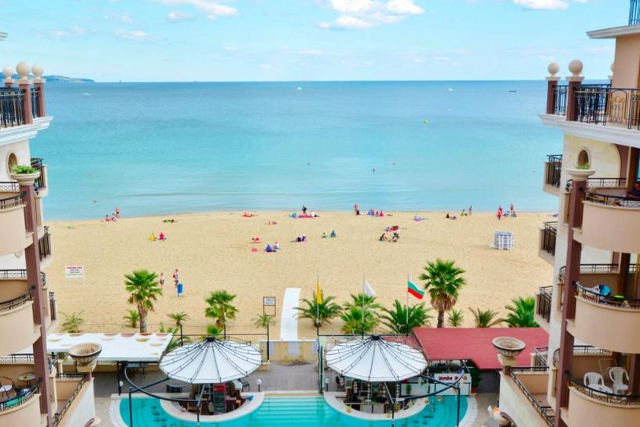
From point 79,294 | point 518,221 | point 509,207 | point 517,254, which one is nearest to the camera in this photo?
point 79,294

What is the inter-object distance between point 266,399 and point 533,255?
30.6 m

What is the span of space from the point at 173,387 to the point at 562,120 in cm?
1955

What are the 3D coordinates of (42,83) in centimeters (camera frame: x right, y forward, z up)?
(-835, 1957, 390)

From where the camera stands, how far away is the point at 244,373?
25148mm

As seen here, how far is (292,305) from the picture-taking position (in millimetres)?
38148

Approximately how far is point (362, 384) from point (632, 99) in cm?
1784

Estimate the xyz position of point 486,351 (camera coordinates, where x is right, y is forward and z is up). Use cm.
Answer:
(730, 2960, -606)

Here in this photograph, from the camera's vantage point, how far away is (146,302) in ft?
111

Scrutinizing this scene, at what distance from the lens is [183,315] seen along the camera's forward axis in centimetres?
3465

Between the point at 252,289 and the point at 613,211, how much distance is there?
30.1 metres

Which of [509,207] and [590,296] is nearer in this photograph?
[590,296]

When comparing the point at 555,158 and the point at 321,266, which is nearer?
the point at 555,158

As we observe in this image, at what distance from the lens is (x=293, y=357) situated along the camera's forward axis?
3244 centimetres

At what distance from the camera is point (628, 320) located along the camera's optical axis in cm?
1447

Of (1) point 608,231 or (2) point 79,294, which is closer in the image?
(1) point 608,231

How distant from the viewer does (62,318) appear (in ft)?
119

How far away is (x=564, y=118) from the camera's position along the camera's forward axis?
18.0 m

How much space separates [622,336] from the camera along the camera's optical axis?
14.6m

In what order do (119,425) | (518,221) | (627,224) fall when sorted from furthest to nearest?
1. (518,221)
2. (119,425)
3. (627,224)

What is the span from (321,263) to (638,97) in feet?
114

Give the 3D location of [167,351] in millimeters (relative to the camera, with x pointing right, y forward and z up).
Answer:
(-7076, 30386, -6403)

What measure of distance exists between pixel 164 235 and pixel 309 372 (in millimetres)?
30946
